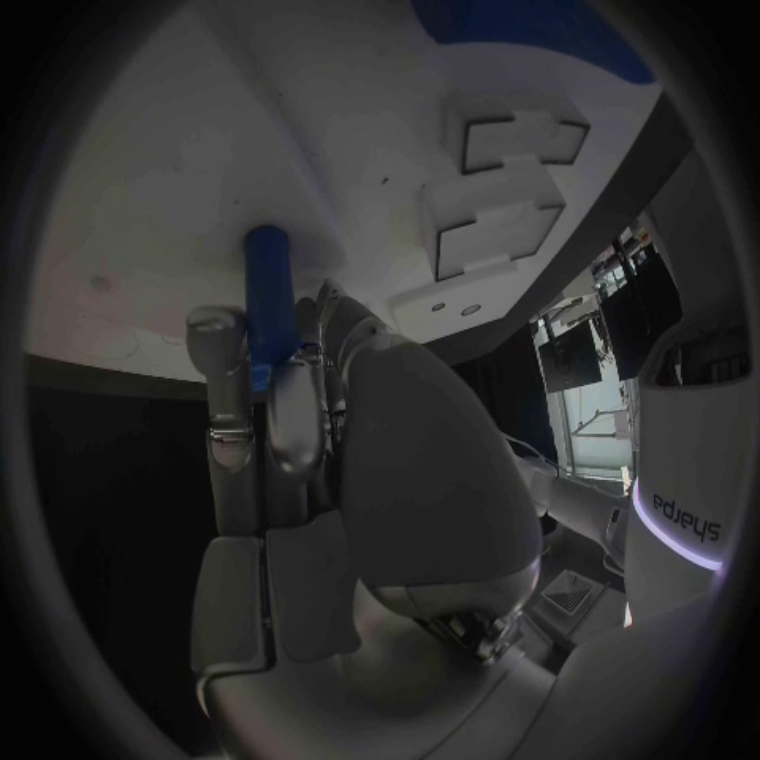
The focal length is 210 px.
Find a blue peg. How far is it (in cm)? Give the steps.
Position in the image: (266, 293)
Endpoints: (264, 225), (276, 365)
Apparent size = √((276 − 264)² + (365 − 225)²) = 141 px
Actual size ≈ 4.0 cm
Depth = focal length × actual size / apparent size = 210 × 4.0 / 141 = 6.0 cm
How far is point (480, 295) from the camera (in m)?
0.178
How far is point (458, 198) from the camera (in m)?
0.068
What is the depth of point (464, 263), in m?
0.101
